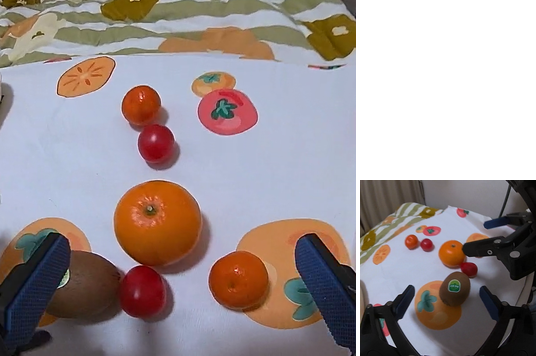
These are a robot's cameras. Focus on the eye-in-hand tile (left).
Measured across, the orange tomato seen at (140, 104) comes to 38 millimetres.
